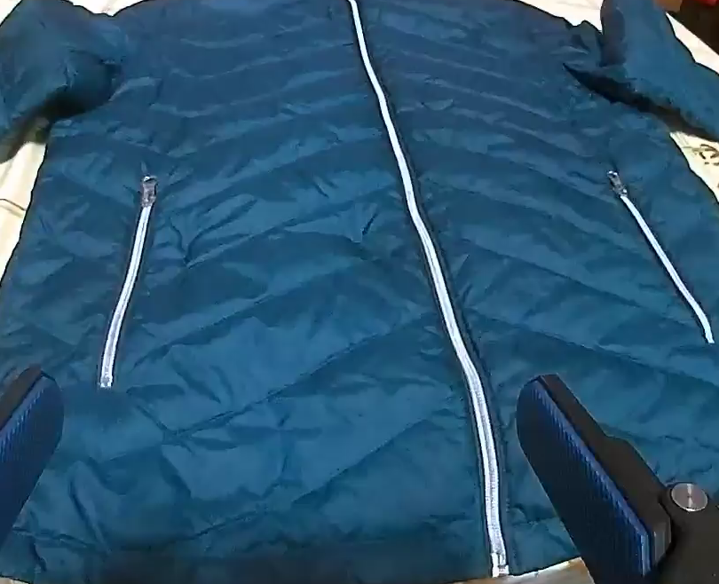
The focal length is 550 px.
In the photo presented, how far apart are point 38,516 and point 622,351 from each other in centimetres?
29.9

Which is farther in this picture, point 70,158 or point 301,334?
point 70,158

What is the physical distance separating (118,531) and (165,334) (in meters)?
0.105

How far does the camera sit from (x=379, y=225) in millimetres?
332

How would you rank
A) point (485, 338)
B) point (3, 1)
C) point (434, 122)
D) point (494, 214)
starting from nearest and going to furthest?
point (485, 338), point (494, 214), point (434, 122), point (3, 1)

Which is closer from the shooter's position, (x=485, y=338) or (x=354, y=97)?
(x=485, y=338)

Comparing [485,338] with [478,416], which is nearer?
[478,416]

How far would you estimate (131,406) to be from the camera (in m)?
0.235

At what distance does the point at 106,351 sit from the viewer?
0.256 metres

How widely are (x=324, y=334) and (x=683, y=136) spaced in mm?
461

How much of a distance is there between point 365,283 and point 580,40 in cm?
45.2

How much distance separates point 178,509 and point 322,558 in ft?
0.206

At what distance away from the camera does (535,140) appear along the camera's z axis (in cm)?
40.4

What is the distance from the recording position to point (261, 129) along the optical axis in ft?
1.260

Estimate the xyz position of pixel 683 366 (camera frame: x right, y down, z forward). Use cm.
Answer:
(18.8, 4.7, 27.5)

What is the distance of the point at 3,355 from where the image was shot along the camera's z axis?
244 mm

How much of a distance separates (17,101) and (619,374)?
45.1 centimetres

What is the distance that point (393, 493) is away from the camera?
0.221 meters

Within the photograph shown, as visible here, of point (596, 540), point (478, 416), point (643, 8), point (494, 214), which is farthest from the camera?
point (643, 8)

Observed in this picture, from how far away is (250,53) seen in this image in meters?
0.466

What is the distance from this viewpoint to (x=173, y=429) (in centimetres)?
23.2

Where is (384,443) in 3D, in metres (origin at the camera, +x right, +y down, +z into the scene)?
(0.012, 0.066, 0.233)

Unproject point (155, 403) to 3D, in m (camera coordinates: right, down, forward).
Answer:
(-0.093, 0.053, 0.238)
